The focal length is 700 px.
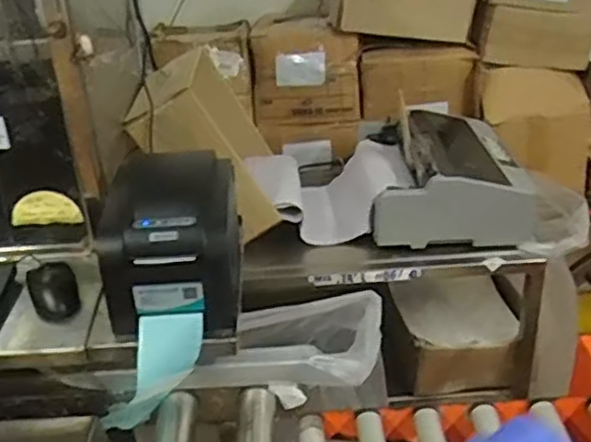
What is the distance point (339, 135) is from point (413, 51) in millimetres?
246

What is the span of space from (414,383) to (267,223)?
0.455 meters

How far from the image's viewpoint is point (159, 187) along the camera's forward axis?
0.831 m

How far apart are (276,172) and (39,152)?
0.485 meters

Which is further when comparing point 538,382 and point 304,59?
point 304,59

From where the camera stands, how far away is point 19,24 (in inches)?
35.43

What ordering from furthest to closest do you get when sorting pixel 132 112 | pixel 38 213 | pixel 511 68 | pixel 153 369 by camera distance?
pixel 511 68 → pixel 132 112 → pixel 38 213 → pixel 153 369

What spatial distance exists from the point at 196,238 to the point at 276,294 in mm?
417

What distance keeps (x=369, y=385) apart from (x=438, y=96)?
76.5cm

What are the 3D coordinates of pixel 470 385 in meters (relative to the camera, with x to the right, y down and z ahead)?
(0.329, 0.310, 1.330)

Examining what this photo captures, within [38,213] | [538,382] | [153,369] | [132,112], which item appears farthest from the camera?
[538,382]

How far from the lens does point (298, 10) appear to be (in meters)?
1.793

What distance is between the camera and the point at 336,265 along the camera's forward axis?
1.220 metres

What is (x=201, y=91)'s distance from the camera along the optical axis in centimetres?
132.1

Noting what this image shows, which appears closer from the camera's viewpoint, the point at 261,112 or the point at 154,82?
the point at 154,82

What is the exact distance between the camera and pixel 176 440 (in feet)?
2.857

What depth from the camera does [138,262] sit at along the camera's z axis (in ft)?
2.617

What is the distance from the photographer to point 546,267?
1.193 m

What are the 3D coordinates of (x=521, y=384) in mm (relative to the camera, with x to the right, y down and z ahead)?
(415, 300, 1300)

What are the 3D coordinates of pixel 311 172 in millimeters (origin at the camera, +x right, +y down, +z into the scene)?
(32, -100, 1438)

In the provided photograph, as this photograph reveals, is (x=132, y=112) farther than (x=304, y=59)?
No

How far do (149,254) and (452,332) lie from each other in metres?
0.717

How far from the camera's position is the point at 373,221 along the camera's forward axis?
1.207 metres
